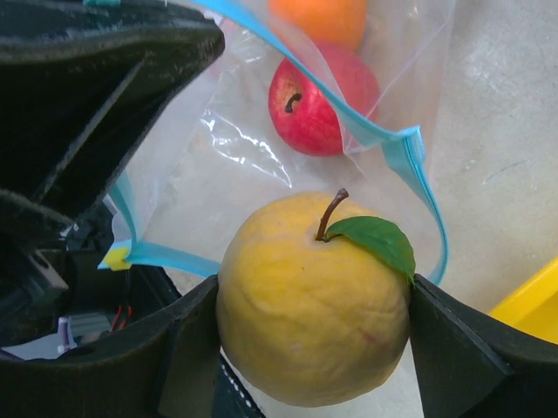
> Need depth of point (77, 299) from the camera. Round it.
Approximately 0.36 m.
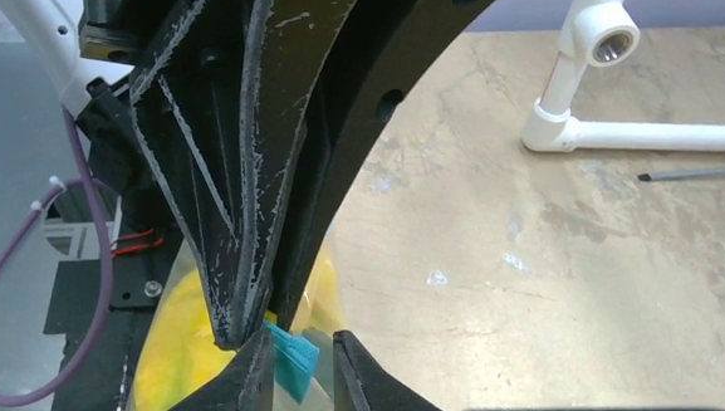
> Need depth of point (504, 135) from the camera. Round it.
Approximately 0.57 m.
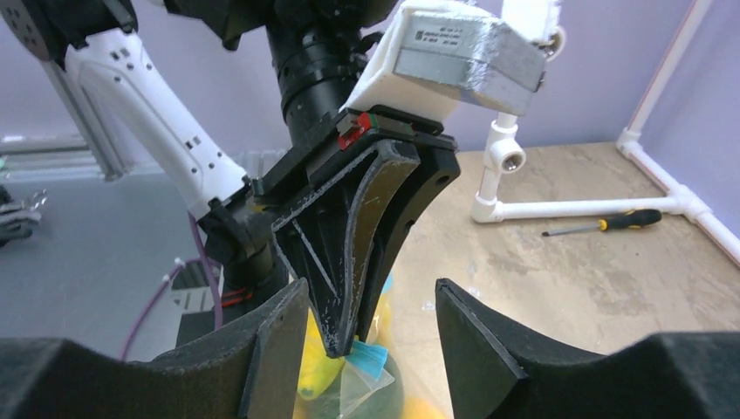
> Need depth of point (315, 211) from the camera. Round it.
Approximately 0.20 m.
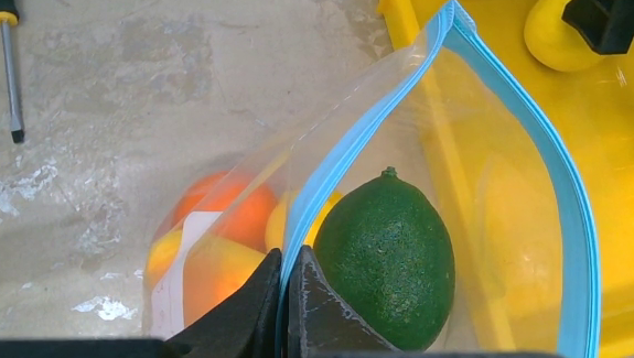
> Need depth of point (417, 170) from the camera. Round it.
Approximately 0.39 m.
